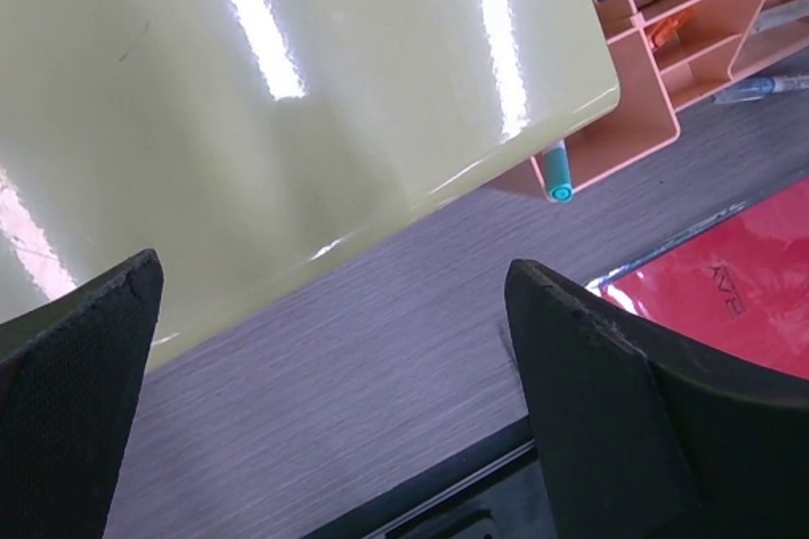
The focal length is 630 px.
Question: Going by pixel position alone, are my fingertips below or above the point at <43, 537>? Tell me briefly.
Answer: The fingertips appear above the point at <43, 537> in the picture.

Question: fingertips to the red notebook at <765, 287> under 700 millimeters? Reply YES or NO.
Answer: YES

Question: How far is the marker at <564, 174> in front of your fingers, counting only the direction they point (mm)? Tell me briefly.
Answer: The marker at <564, 174>: 125 millimeters.

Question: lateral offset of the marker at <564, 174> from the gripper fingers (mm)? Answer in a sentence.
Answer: It comes to 111 millimeters right.

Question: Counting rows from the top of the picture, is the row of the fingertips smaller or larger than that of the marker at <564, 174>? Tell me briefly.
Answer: The row number is larger for the fingertips.

